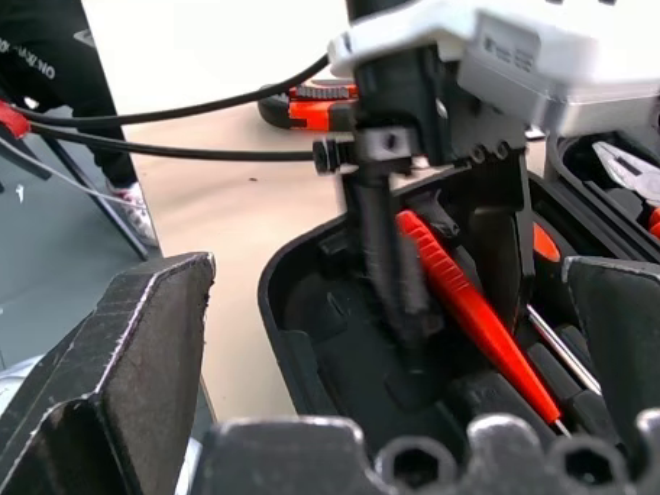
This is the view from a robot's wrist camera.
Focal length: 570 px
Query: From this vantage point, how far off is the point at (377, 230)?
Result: The point at (377, 230) sits about 21.5 centimetres away.
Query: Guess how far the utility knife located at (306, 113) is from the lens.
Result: The depth is 33.0 centimetres.
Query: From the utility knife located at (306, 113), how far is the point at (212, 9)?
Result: Somewhere around 17.9 centimetres.
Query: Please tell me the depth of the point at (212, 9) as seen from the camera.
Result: I'd say 45.0 centimetres.
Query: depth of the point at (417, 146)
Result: I'd estimate 18.0 centimetres.
